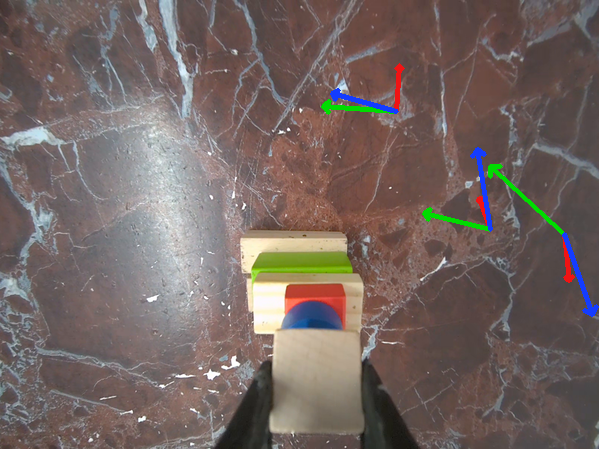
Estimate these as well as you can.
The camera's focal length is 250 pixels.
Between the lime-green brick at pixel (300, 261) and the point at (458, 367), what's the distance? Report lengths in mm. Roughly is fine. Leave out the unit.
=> 192
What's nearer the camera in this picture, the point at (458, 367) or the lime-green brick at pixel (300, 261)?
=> lime-green brick at pixel (300, 261)
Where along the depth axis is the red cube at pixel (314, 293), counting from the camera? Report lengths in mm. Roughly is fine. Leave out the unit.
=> 124
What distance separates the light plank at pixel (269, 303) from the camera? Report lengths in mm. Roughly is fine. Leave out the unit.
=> 138
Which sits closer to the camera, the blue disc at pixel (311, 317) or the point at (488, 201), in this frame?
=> blue disc at pixel (311, 317)
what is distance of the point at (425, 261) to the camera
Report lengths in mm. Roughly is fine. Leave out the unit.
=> 207
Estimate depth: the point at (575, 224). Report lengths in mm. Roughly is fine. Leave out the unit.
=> 198
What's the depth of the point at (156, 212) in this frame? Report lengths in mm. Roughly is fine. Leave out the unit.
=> 206
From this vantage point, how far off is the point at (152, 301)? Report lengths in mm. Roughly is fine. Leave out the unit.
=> 221
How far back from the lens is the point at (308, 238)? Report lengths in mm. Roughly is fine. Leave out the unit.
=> 177
